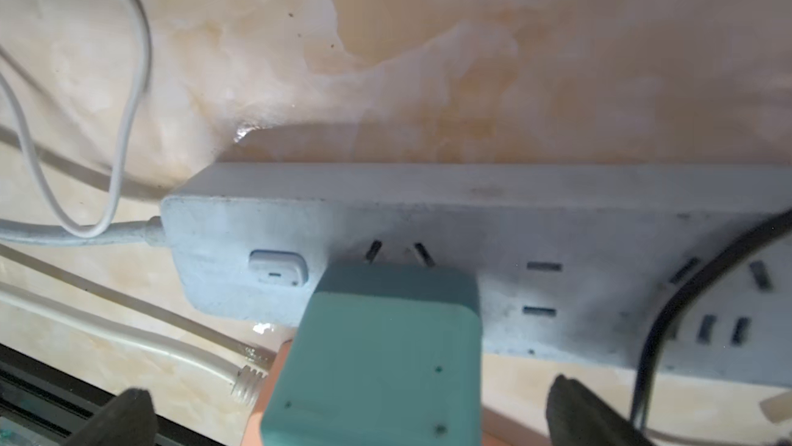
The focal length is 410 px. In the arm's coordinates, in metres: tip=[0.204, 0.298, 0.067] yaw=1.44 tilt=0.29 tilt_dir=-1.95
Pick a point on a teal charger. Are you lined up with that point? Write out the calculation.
Teal charger: at (372, 414)
Going straight down, the gripper lands at: (353, 415)
Error right in the image ≈ 0.008 m
Error up in the image ≈ 0.018 m
Image right, in the arm's axes = (cos(yaw), sin(yaw)) = (cos(1.44), sin(1.44)) = (0.130, 0.991)
Image up, in the arm's axes = (-sin(yaw), cos(yaw)) = (-0.991, 0.130)
Move = error right · image right + error up · image up = 0.008 · (0.130, 0.991) + 0.018 · (-0.991, 0.130) = (-0.017, 0.010) m
Target = tip + move = (0.204, 0.298) + (-0.017, 0.010) = (0.187, 0.308) m
Distance to move = √((-0.017)² + 0.010²) = 0.01972 m
Lined up (within 0.02 m)? 0.01972 < 0.02, so yes
